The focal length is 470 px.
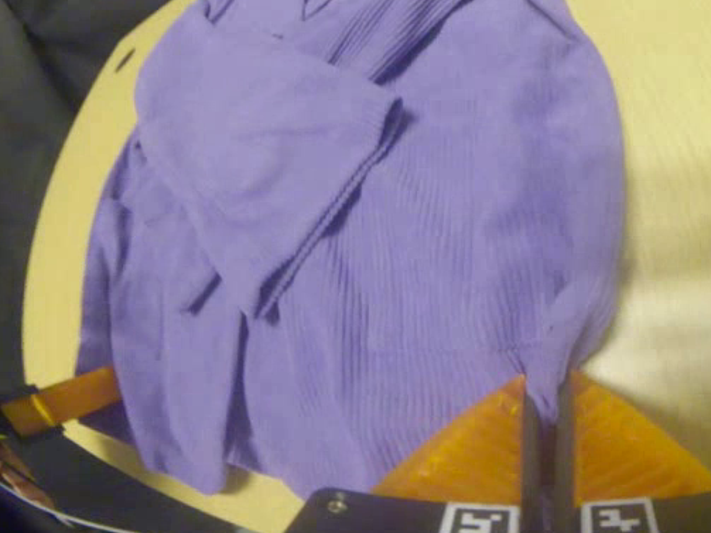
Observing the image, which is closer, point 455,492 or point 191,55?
point 455,492

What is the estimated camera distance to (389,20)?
8.01 inches

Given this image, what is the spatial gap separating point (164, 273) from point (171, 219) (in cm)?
3.7

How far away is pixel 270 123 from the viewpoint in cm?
22.4

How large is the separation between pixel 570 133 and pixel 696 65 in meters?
0.069

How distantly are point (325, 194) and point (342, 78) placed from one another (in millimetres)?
64

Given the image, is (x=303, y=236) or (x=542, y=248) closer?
(x=542, y=248)

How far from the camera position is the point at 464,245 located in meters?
0.160

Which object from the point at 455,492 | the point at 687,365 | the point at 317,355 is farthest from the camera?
the point at 317,355

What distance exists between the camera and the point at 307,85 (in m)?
0.214

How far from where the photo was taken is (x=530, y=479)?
8.9 centimetres

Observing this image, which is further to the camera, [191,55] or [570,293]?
[191,55]

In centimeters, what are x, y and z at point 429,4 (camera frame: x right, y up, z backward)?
(2.7, 15.3, -20.0)

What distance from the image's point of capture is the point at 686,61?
0.131m

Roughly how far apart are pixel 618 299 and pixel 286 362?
138 millimetres

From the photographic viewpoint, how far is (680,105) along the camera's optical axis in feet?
0.424

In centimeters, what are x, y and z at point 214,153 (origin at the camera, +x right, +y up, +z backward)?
(-8.7, 6.7, -24.9)

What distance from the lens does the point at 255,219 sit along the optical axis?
0.213 m

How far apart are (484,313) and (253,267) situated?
10.6 centimetres

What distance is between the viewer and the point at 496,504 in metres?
0.083

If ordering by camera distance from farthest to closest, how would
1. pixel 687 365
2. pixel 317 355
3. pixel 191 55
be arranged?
pixel 191 55, pixel 317 355, pixel 687 365

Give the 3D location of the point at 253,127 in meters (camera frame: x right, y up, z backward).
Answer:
(-0.060, 0.079, -0.232)

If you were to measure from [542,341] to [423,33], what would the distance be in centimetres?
17.9
